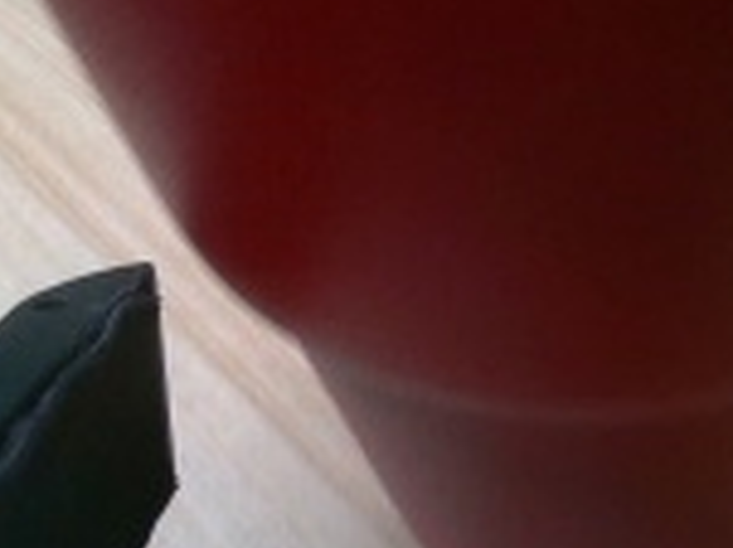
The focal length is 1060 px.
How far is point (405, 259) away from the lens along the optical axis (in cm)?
7.3

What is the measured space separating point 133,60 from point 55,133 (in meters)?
0.15

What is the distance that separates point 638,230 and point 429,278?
16mm

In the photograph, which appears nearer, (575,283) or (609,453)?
(575,283)

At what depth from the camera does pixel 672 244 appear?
0.200 feet

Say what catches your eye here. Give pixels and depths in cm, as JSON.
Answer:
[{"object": "cup", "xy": [589, 123], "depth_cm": 6.0}]

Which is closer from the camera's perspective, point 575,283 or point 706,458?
point 575,283

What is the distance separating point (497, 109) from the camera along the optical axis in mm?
60

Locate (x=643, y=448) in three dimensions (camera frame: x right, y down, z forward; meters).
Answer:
(0.024, 0.015, 0.088)

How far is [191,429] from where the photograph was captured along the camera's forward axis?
6.50 inches

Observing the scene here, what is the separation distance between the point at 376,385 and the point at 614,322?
30 mm

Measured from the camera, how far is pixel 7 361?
3.14 inches

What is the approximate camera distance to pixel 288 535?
0.492 ft

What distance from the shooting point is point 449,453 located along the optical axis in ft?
0.33

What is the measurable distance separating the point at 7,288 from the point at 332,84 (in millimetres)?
145

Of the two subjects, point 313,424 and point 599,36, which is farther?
point 313,424

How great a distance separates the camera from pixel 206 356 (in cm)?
17.3

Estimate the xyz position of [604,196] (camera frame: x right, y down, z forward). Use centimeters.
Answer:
(1.5, -0.5, 6.4)
